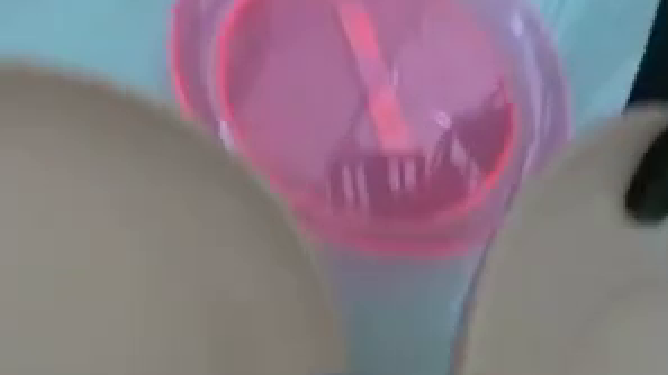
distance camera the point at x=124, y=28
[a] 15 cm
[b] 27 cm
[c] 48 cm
b
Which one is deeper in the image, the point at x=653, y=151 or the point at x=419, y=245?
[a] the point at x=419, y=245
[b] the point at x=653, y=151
a
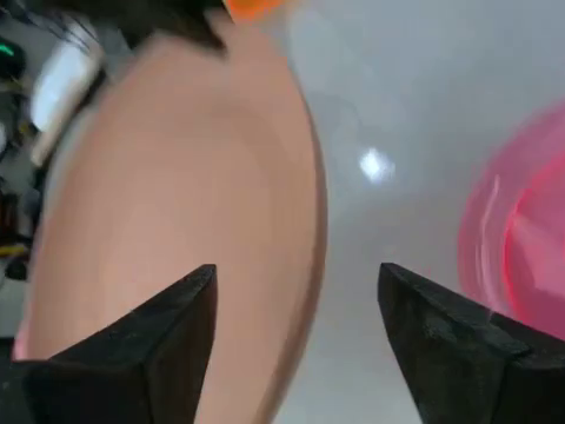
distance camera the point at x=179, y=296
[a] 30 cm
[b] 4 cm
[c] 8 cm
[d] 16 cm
c
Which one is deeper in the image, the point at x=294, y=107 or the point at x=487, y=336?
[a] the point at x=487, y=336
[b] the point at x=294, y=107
b
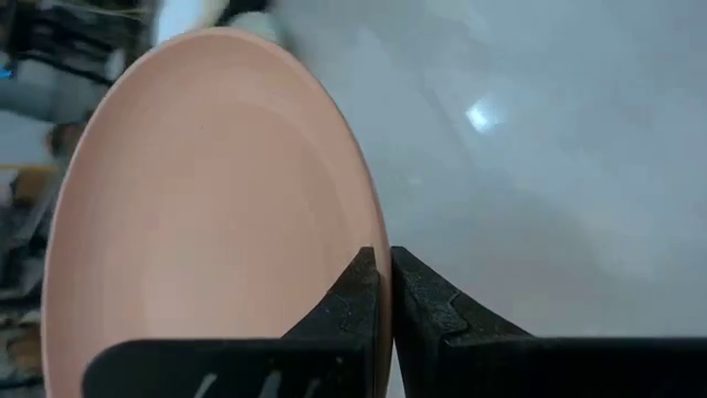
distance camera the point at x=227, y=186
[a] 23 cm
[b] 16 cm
b
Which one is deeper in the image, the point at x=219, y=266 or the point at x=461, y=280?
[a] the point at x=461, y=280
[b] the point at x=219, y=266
a
